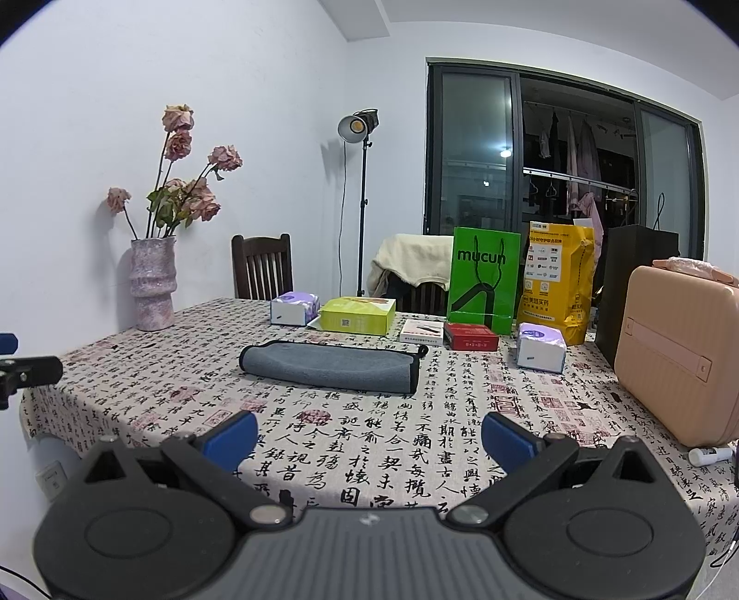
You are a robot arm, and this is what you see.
**dist the spot at (423, 307) to the spot at (608, 389) in cm?**
Roughly 129.7 cm.

**The spot at (195, 353): more than 80 cm from the lens or not?**
no

**does the spot at (300, 281) sit further than 100 cm away from the lens**
yes

**Along the viewing direction, how far away is the spot at (423, 307) in cm?**
About 179.9 cm.

**Of the spot at (608, 389) and the spot at (579, 243), which lies nearer to the camera?**
Pretty sure it's the spot at (608, 389).

**How much farther than the spot at (375, 364) is the spot at (245, 127) from the camera in cm?**
That's about 60.8 cm.

**how far away is the spot at (195, 353) from the spot at (579, 243)
In cm, please.**
It comes to 92.9 cm.

